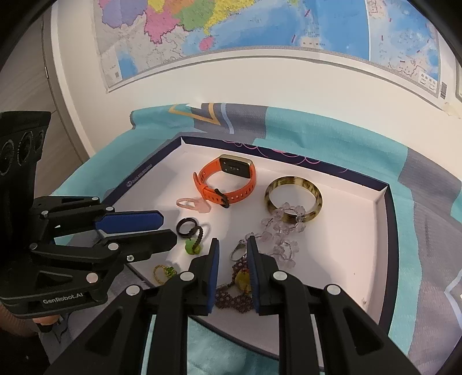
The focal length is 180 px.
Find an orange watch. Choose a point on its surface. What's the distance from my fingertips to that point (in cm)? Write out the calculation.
Where the fingertips would meet: at (233, 248), depth ~ 12.9 cm
Orange watch: at (236, 166), depth ~ 20.5 cm
Forward = object depth - fingertip depth = 20.5 - 12.9 = 7.6 cm
Right of the fingertips ~ 0.4 cm
Down from the fingertips ~ -7.6 cm
Distance = sqrt(forward**2 + right**2 + down**2) = sqrt(7.6**2 + 0.4**2 + (-7.6)**2) = 10.8 cm
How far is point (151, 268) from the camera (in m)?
0.14
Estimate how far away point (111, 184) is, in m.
0.25
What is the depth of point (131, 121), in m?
0.46
